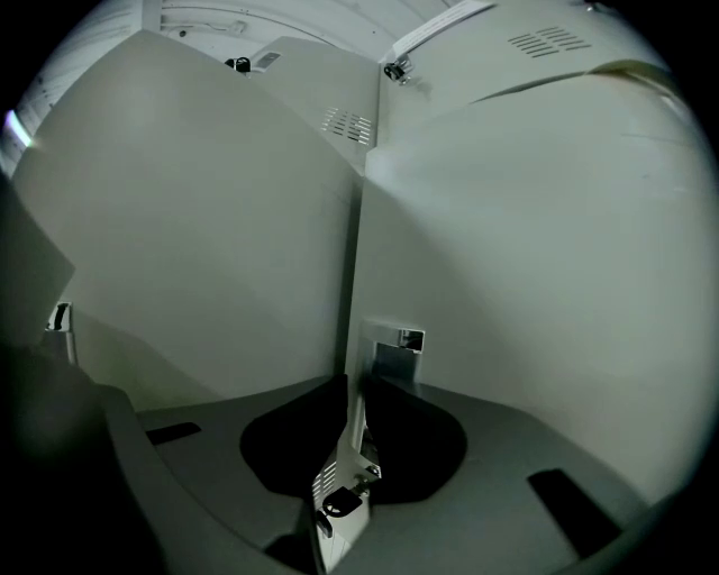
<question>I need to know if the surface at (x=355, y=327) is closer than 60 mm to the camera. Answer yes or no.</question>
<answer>no</answer>
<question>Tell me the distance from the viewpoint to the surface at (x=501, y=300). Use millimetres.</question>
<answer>approximately 69 mm</answer>
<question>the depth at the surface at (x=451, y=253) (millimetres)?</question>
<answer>approximately 89 mm</answer>
